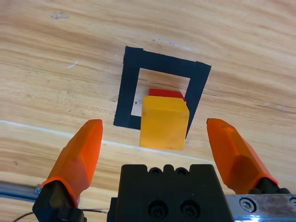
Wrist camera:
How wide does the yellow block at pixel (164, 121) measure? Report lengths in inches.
1.6

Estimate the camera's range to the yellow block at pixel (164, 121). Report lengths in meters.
0.157

